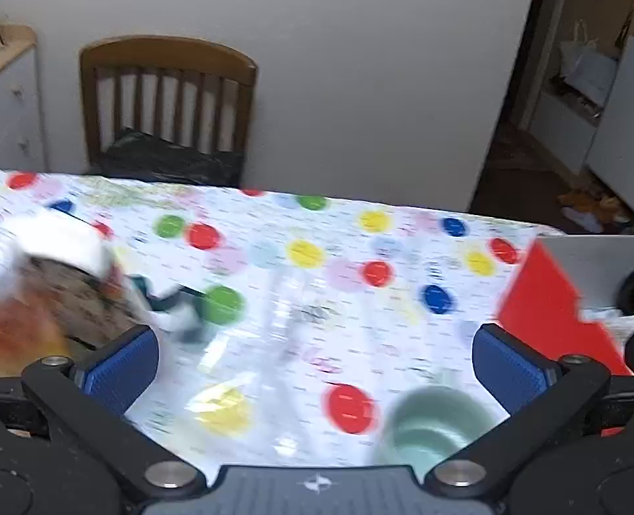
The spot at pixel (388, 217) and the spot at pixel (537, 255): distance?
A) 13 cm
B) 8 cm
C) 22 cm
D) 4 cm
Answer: C
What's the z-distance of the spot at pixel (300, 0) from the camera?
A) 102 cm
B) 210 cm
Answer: A
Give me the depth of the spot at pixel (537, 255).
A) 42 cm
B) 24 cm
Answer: A
